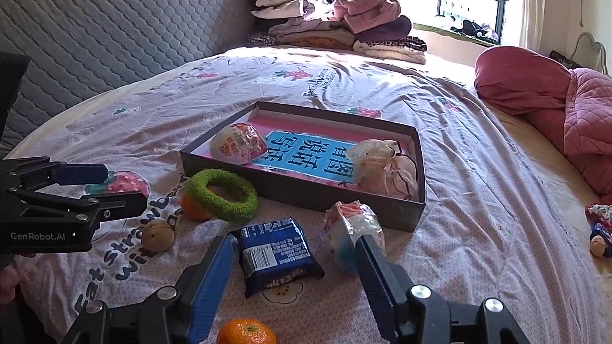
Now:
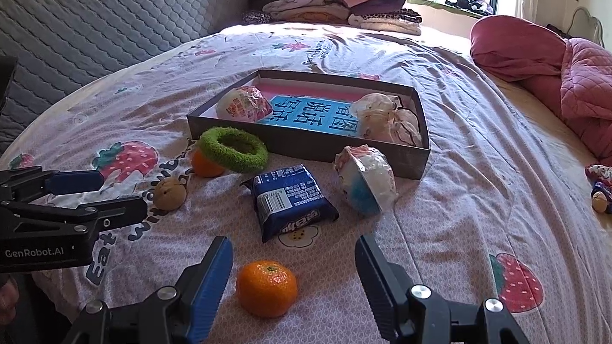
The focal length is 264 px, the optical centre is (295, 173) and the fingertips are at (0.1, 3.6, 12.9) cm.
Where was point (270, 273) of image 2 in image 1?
[250, 334]
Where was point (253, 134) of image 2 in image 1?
[244, 178]
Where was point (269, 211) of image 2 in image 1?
[254, 267]
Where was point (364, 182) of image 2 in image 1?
[351, 245]
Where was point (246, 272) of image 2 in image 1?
[226, 331]
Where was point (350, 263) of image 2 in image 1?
[332, 322]
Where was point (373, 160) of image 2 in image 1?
[363, 221]
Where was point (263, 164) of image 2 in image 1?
[252, 213]
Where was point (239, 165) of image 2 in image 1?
[227, 215]
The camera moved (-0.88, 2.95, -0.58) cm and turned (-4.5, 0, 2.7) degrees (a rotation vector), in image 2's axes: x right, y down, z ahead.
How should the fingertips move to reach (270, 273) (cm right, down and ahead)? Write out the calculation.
Match in image 1: (250, 334)
Lens distortion: too large to triangulate
Depth by eye ≈ 15.9 cm
Right of the camera ≈ -1.6 cm
Down from the camera ≈ 6.4 cm
From the fingertips = (right, down, depth) − fingertips = (-1.6, 6.4, 15.9) − (0.1, 3.6, 12.9) = (-1.7, 2.8, 3.0) cm
Between the fingers? no
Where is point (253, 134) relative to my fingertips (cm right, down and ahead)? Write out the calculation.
Match in image 1: (244, 178)
Lens distortion: small
Without the rotation = (244, 178) rotated by (4.5, 0, -2.7) degrees = (244, 160)
Parallax in y = 160 − 134 = 26 px
Pixels from centre = 160 − 173 = -13 px
Depth = (focal length × move down − pixels from centre × move ahead) ÷ parallax = (264 × 2.95 − (-13) × (-0.58)) ÷ 26 = (778.8 − 7.54) ÷ 26 = 771.26 ÷ 26 = 29.7 cm
Right of the camera ≈ -4.9 cm
Down from the camera ≈ -4.4 cm
From the fingertips = (right, down, depth) − fingertips = (-4.9, -4.4, 29.7) − (0.1, 3.6, 12.9) = (-5.0, -8.0, 16.8) cm
Between the fingers? no
